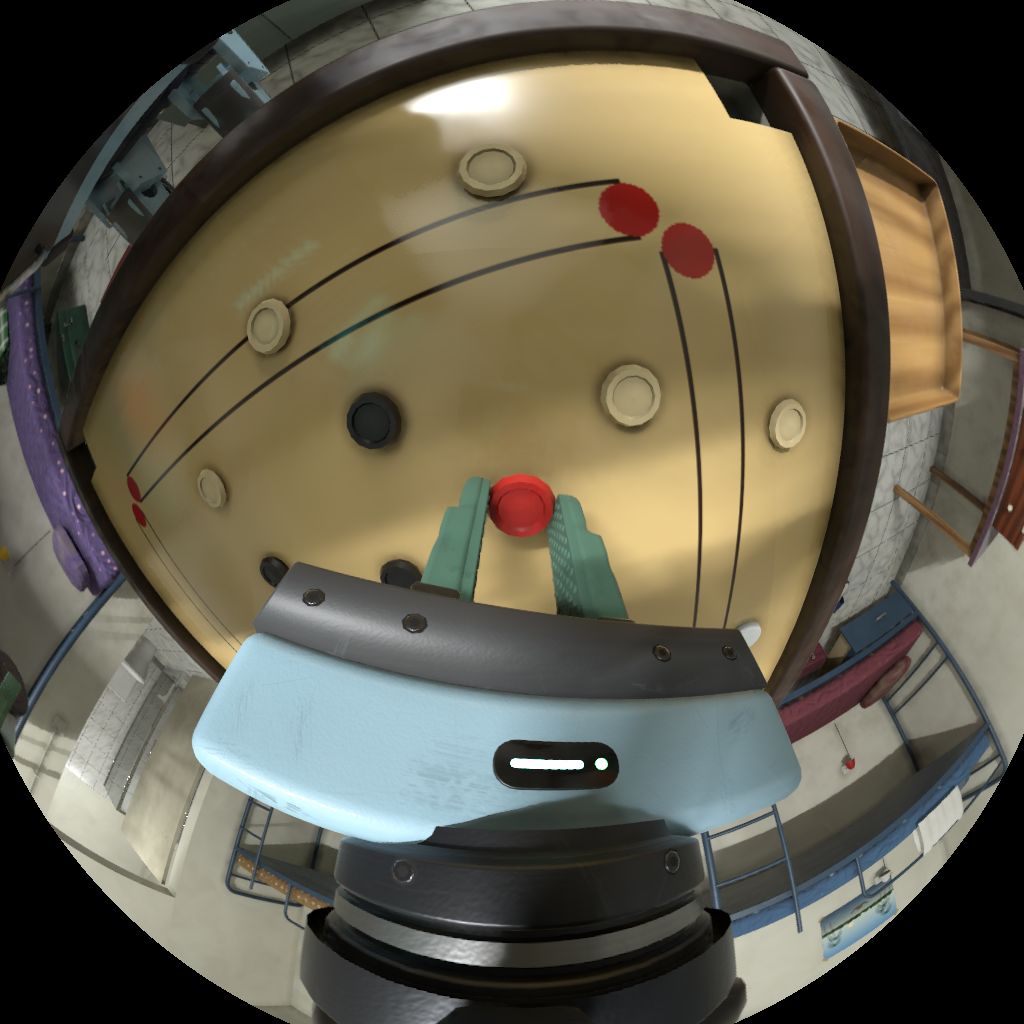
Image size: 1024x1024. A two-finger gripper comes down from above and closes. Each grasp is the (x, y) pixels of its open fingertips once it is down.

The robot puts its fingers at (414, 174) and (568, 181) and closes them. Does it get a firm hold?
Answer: Yes

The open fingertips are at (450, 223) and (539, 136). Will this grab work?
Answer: Yes

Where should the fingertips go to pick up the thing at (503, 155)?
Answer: [[438, 213], [545, 142]]

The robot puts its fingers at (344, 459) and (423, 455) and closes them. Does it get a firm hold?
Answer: No

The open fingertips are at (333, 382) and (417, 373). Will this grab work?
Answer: No

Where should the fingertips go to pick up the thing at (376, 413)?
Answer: [[350, 377], [405, 459]]

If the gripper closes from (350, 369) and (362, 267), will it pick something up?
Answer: No

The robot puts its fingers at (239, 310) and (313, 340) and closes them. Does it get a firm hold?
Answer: Yes

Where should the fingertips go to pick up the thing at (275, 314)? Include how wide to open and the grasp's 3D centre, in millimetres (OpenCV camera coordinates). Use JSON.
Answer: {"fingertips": [[273, 372], [275, 280]], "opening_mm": 52, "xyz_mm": [-128, -100, 129]}

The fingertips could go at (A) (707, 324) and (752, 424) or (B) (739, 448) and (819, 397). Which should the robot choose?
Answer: B

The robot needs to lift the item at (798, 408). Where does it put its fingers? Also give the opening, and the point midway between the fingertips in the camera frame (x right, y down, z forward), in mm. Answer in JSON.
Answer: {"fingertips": [[768, 461], [796, 383]], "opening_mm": 53, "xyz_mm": [163, -54, 151]}

